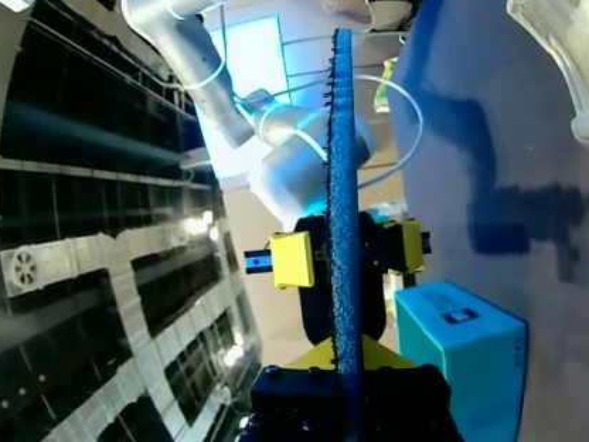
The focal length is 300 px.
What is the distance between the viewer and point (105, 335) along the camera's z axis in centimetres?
348.3

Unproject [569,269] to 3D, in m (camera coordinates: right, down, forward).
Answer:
(0.300, 0.056, 0.223)

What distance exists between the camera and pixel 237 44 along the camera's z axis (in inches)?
63.20

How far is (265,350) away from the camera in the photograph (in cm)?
279.1

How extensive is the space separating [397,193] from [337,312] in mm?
2338

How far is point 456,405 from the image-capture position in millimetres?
322

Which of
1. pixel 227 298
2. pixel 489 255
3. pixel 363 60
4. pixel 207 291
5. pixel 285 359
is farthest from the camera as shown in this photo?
pixel 227 298

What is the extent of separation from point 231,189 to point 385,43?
5.401 ft

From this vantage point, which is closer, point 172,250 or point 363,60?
point 363,60

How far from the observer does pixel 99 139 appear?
3.865 metres

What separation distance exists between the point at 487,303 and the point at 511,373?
5.92 inches

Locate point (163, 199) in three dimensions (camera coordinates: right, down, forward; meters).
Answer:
(-2.550, -0.414, 5.397)

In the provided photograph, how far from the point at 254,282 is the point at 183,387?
11.810 feet

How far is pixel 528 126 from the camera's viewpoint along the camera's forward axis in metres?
0.270

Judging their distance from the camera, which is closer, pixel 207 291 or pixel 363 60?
pixel 363 60

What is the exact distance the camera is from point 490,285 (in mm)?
430

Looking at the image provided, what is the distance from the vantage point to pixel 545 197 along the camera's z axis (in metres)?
0.261
